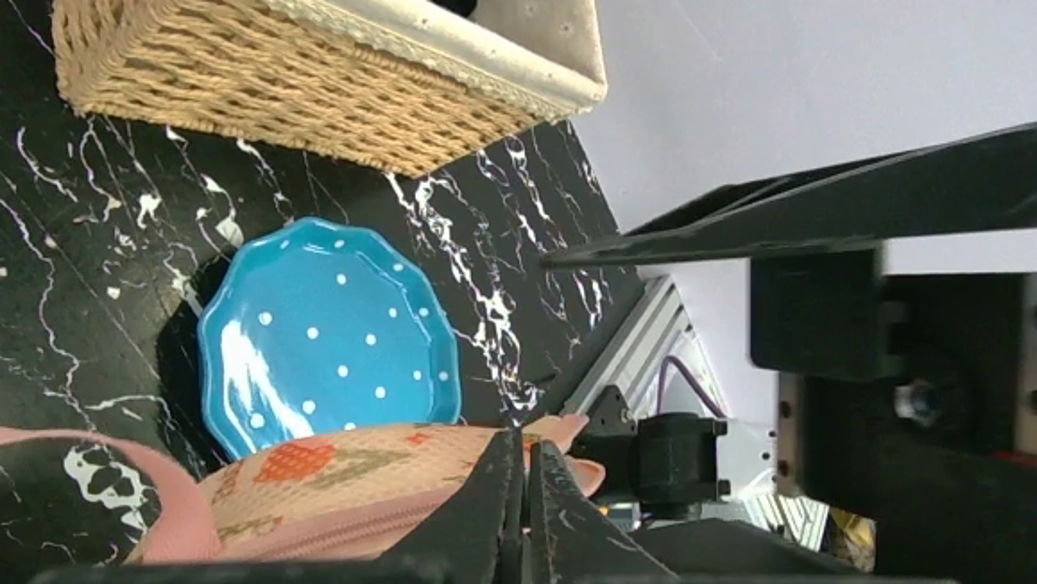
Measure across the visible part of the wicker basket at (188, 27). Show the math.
Actual size: about 30.0 cm
Opposite edges: (56, 48), (599, 48)
Size in the image = 599 - 56 = 543 px
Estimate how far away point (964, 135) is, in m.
0.641
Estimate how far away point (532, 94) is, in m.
0.414
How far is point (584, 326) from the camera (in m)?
0.707
